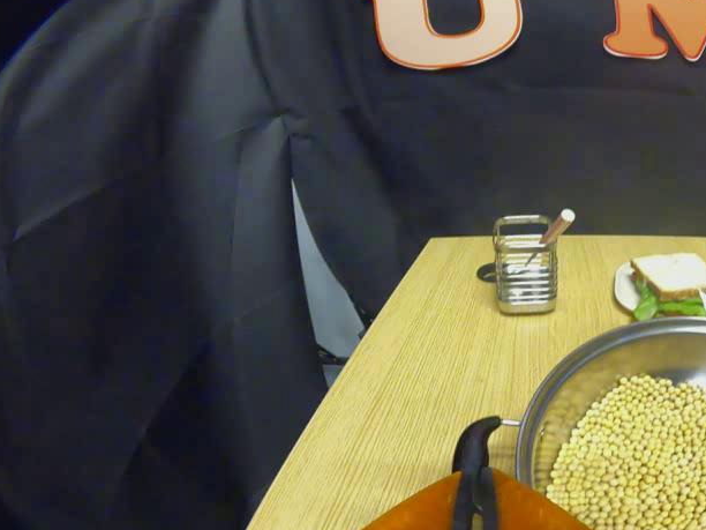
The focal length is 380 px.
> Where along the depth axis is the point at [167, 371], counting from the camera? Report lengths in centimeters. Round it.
Roughly 50 centimeters from the viewpoint.
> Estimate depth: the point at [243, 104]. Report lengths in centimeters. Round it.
Roughly 61 centimeters from the viewpoint.
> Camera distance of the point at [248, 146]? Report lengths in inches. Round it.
25 inches from the camera.
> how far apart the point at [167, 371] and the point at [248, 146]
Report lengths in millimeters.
Close to 445 millimeters.
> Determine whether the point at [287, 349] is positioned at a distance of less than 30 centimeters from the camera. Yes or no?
No
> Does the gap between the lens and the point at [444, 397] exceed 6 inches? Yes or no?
Yes
